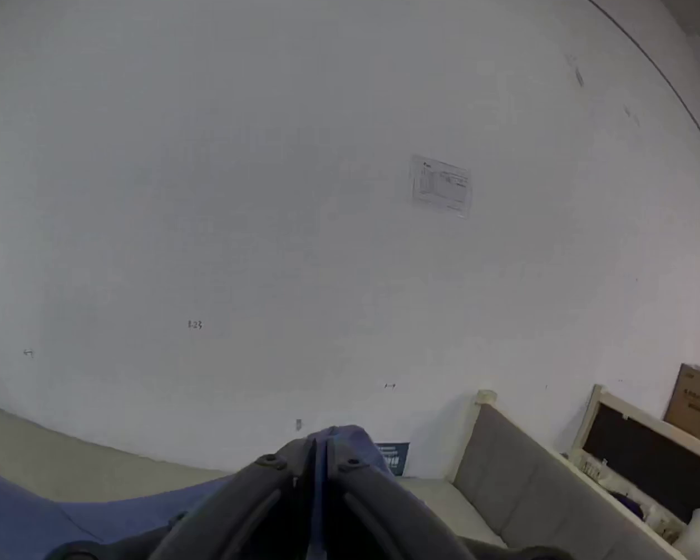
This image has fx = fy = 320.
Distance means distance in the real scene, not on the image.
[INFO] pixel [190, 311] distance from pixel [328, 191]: 51 cm
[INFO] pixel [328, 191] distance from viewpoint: 86 cm
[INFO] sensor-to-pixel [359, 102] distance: 86 cm
